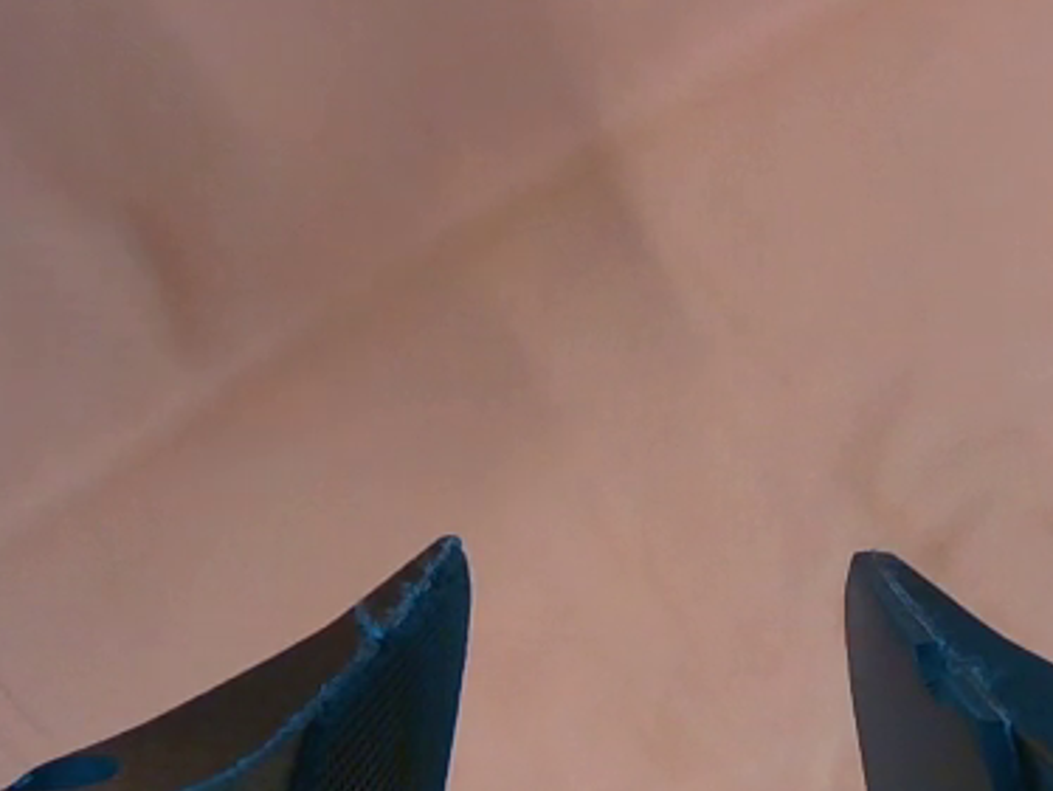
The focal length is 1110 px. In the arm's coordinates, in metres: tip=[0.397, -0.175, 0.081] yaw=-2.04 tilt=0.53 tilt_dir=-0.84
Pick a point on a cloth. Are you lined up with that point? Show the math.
Cloth: at (677, 178)
Spot straight below the gripper: (592, 394)
Error right in the picture ≈ 0.015 m
Error up in the picture ≈ 0.040 m
Picture right, in the arm's axes = (cos(yaw), sin(yaw)) = (cos(-2.04), sin(-2.04)) = (-0.452, -0.892)
Picture up, in the arm's axes = (-sin(yaw), cos(yaw)) = (0.892, -0.452)
Move = error right × picture right + error up × picture up = 0.015 × (-0.452, -0.892) + 0.040 × (0.892, -0.452) = (0.029, -0.031) m
Goal = tip + move = (0.397, -0.175) + (0.029, -0.031) = (0.426, -0.206) m
Distance to move = √(0.029² + (-0.031)²) = 0.042 m
Lined up (within 0.02 m)? 0.042 ≥ 0.02, so no
